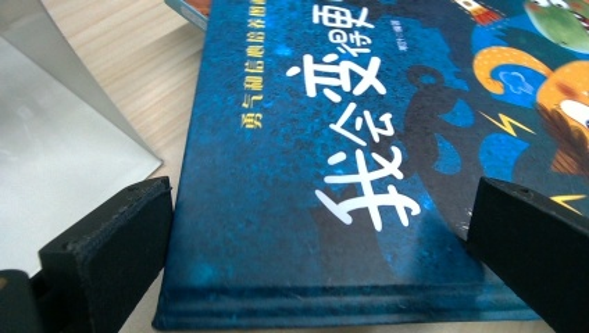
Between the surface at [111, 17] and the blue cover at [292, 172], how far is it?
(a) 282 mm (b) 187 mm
b
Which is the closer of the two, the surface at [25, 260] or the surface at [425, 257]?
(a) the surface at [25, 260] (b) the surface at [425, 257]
b
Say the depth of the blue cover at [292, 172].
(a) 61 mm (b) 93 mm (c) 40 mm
b
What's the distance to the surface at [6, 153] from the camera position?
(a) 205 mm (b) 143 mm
b
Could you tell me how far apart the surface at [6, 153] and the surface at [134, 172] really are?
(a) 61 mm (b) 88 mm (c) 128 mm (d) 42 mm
a
